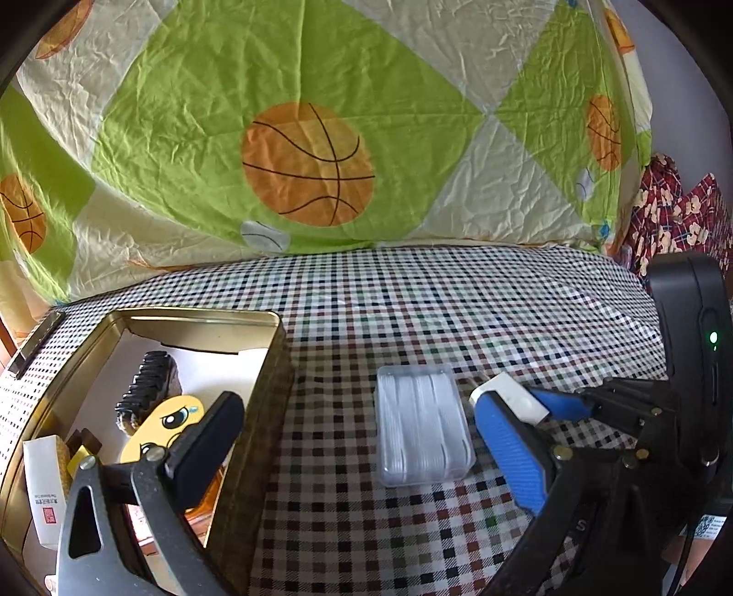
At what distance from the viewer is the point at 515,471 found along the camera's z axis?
0.071 m

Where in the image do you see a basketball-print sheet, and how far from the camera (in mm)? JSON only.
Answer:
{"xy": [312, 138], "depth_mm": 270}

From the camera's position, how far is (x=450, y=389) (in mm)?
172

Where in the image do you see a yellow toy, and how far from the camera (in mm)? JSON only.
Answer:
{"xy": [161, 427], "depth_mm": 110}

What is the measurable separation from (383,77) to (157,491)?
0.380 metres

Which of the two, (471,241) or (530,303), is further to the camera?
(471,241)

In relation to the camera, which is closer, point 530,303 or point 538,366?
point 538,366

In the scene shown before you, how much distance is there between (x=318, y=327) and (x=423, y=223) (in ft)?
0.696

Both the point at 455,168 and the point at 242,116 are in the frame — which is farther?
the point at 455,168

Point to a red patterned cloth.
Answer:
(674, 220)

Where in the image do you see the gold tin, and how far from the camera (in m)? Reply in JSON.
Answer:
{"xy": [270, 367], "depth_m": 0.158}

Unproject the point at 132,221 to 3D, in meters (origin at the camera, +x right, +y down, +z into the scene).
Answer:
(-0.318, -0.130, 0.283)

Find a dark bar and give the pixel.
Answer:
(35, 344)

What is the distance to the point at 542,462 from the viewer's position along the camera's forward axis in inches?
2.40

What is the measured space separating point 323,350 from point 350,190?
0.197 meters

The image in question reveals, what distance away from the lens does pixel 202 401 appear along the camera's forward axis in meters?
0.180

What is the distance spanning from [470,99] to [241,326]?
0.375 metres

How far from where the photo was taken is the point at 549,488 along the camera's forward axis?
0.053 m

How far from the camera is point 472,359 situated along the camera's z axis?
222 mm

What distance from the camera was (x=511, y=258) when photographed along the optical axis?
1.231ft

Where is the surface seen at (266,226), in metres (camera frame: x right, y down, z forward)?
(-0.118, -0.111, 0.333)

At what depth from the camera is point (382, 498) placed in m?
0.134
